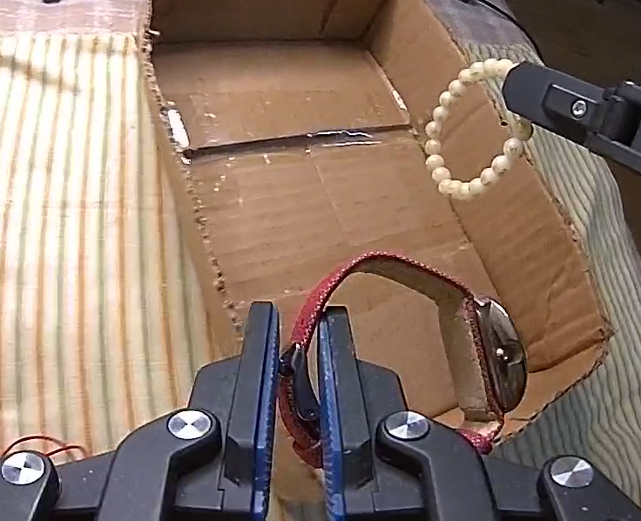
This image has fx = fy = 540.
(1) What's the depth to the wristwatch at pixel (493, 358)?
(A) 63 millimetres
(B) 30 millimetres
(C) 131 millimetres
Solution: C
(2) What's the depth to the open cardboard box at pixel (293, 192)?
(A) 273 millimetres
(B) 128 millimetres
Solution: A
(3) What's the depth to point (498, 286)?
(A) 293 millimetres
(B) 167 millimetres
Solution: A
(4) What's the depth to point (40, 131)?
(A) 1330 millimetres
(B) 236 millimetres
(C) 747 millimetres
(D) 420 millimetres
Solution: B
